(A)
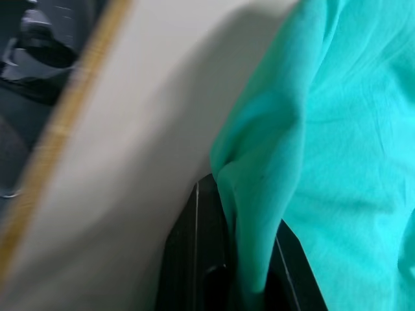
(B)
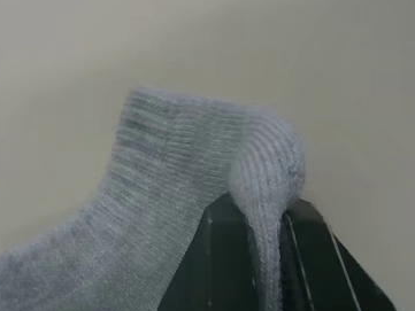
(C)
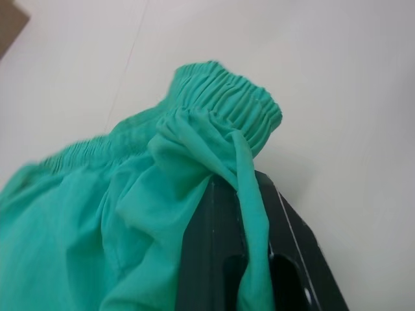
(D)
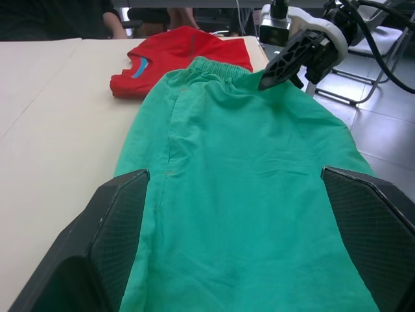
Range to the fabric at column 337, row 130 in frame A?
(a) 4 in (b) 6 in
a
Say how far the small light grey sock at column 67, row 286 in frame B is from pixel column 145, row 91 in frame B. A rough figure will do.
2 in
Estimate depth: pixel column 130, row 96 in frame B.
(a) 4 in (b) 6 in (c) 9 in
a
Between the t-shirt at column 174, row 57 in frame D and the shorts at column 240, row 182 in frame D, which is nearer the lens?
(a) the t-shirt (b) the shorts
b
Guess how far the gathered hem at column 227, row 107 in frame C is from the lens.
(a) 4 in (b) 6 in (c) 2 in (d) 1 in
a
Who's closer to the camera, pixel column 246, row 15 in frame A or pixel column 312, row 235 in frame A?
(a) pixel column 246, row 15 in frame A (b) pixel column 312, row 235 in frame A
b
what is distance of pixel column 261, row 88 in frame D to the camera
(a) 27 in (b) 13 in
b
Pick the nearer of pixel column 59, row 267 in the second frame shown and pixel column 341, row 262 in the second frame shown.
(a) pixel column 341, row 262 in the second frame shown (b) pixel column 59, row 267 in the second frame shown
a
